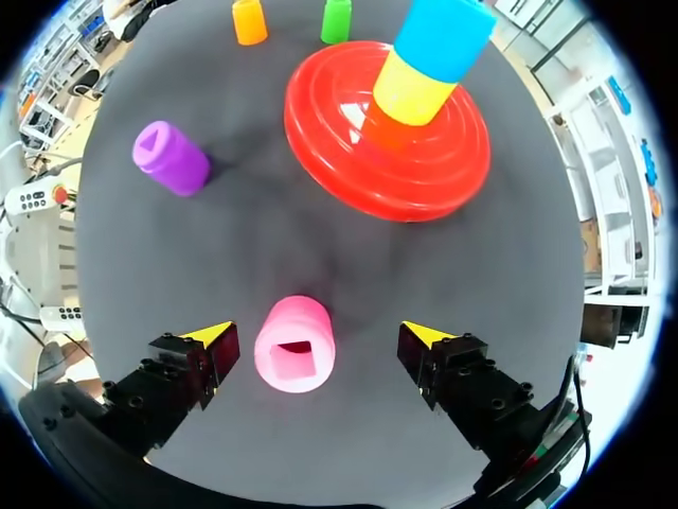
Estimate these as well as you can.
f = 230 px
Q1. Pixel <447, 314> is how far from the camera? In m, please.
A1. 0.145 metres

Q2. From where the camera stands, is pixel <248, 265> or pixel <281, 347> closer?
A2. pixel <281, 347>

Q3. From this vantage point, how far off is pixel <147, 209>? In m, please.
A3. 0.135 metres

Q4. Need depth of pixel <324, 160> from the camera. In m, please.
A4. 0.123 metres

Q5. Can you tell how far pixel <340, 152> is from the camera? In m, please.
A5. 0.123 metres

